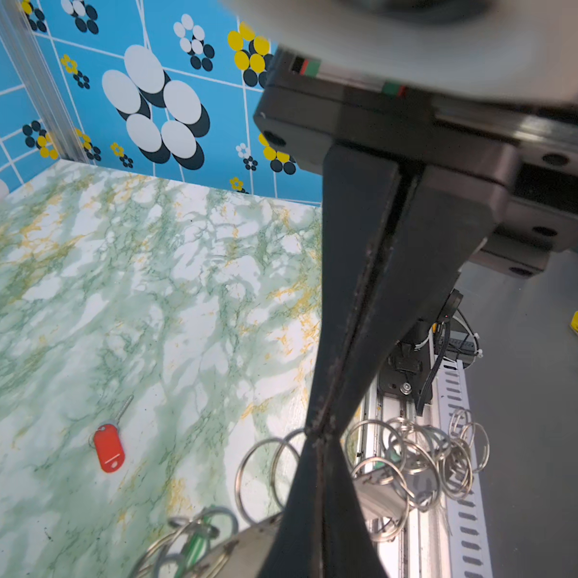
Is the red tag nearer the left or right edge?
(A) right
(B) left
(B) left
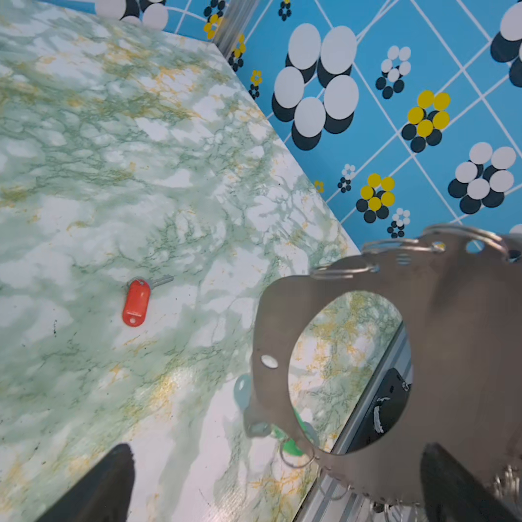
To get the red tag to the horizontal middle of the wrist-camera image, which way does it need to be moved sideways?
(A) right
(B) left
(A) right
